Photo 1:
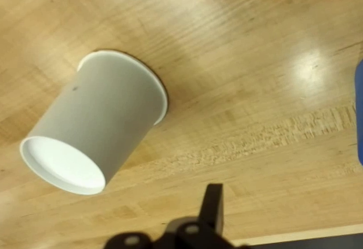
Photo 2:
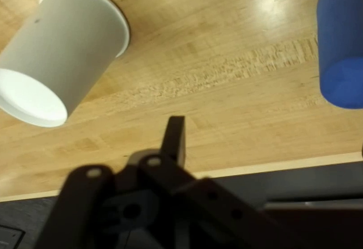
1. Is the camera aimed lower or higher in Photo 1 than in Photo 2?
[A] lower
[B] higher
[B] higher
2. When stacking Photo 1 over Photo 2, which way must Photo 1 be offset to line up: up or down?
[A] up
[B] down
[A] up
